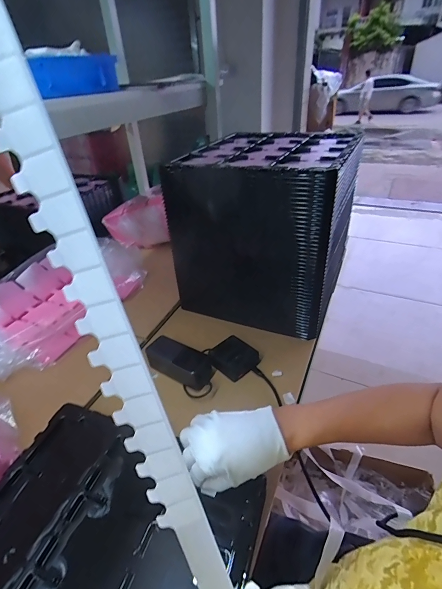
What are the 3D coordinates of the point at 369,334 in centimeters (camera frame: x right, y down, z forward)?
(87.4, 23.4, 185.7)

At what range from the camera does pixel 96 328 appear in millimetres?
180

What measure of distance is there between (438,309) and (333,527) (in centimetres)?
190.3

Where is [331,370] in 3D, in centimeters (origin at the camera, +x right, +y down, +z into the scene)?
(65.9, 45.3, 187.8)

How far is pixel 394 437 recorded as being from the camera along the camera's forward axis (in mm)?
394

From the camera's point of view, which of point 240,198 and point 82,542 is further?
point 240,198

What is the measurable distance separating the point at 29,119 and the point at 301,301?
586mm

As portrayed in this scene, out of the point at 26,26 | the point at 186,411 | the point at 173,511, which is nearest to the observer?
the point at 173,511

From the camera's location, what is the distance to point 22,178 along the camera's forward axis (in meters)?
0.159

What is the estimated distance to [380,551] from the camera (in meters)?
0.265

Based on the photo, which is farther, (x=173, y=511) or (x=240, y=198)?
(x=240, y=198)

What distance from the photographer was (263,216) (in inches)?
23.98

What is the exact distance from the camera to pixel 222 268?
0.736 m

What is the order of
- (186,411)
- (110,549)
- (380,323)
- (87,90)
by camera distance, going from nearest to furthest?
(110,549)
(186,411)
(87,90)
(380,323)

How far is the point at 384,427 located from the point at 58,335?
2.172 ft

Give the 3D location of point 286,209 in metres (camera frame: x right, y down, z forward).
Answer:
(0.119, -0.154, 0.569)

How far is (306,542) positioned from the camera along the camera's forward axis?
50.3cm

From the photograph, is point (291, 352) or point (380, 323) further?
point (380, 323)

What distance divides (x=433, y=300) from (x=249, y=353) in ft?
6.030

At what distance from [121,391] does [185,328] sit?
0.560m

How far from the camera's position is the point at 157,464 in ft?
0.664

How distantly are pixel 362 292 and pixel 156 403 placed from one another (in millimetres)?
2121

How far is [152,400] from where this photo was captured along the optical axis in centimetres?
19.2
